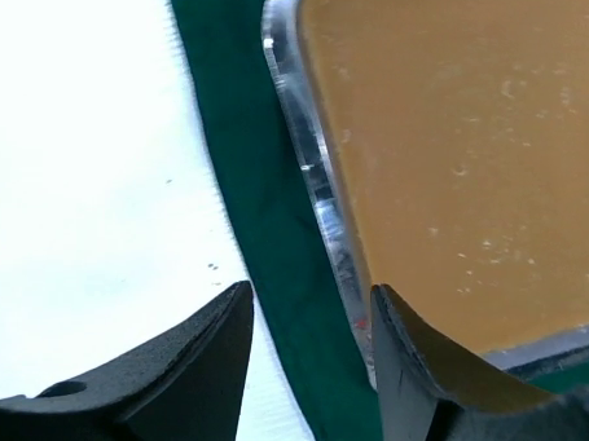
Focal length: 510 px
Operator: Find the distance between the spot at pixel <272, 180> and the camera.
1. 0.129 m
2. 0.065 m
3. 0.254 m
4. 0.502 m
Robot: 3
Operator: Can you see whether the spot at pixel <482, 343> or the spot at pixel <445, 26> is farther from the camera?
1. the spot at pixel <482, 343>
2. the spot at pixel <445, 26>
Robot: 1
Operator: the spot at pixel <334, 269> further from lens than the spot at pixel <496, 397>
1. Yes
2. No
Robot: 1
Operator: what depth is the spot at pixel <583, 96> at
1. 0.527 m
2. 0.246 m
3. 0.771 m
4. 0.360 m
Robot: 2
